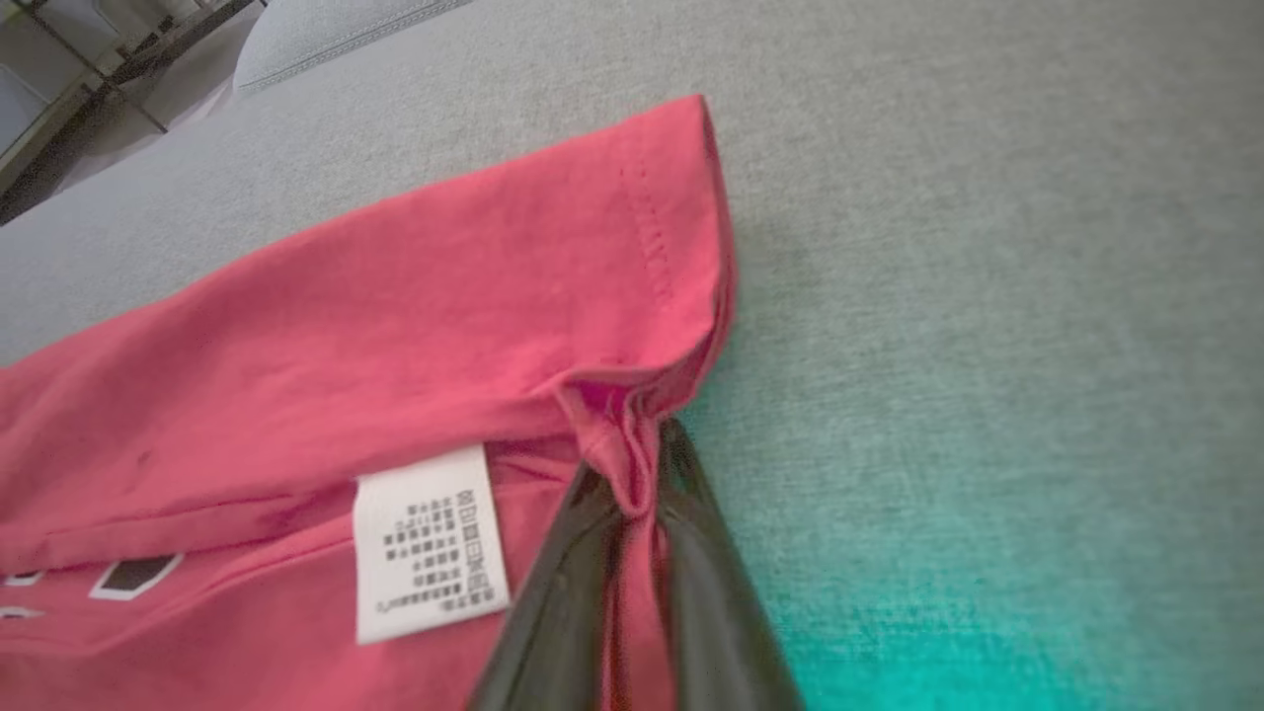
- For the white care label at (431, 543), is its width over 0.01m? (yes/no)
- Yes
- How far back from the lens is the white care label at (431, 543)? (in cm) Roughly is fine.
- About 9cm
